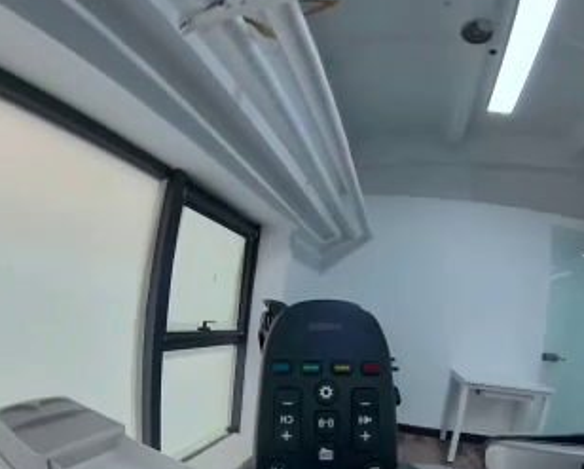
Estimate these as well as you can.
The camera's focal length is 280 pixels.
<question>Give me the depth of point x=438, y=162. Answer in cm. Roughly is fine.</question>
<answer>295 cm.</answer>
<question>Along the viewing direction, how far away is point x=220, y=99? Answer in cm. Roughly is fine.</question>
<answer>133 cm.</answer>
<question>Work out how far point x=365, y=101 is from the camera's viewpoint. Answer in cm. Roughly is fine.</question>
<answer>285 cm.</answer>
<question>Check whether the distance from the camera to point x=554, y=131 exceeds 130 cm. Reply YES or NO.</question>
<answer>YES.</answer>
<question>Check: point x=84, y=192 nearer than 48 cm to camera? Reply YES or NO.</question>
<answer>NO.</answer>
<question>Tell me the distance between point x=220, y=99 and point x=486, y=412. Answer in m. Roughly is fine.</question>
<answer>3.19 m.</answer>
